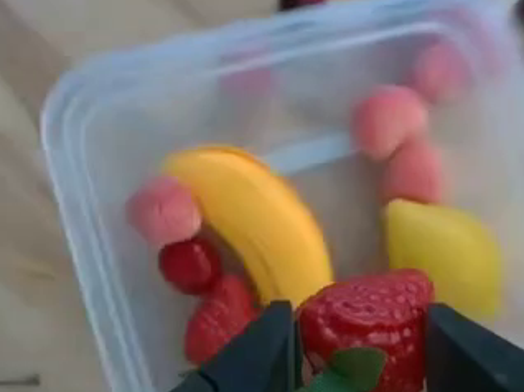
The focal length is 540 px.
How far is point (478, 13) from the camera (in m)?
0.246
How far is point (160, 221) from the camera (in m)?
0.203
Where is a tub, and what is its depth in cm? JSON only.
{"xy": [111, 122], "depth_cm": 23.6}
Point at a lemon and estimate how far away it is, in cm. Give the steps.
Pixel: (442, 252)
Edge pixels: (384, 219), (502, 283)
Apparent span = √((502 − 384)² + (283 − 219)²) = 134 px
True span ≈ 5.5 cm
Depth = focal length × true span / apparent span = 540 × 5.5 / 134 = 22.2 cm
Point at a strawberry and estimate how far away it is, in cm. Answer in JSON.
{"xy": [365, 322], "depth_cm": 9.9}
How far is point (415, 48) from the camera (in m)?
0.247
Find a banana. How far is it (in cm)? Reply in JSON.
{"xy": [249, 220], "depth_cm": 20.8}
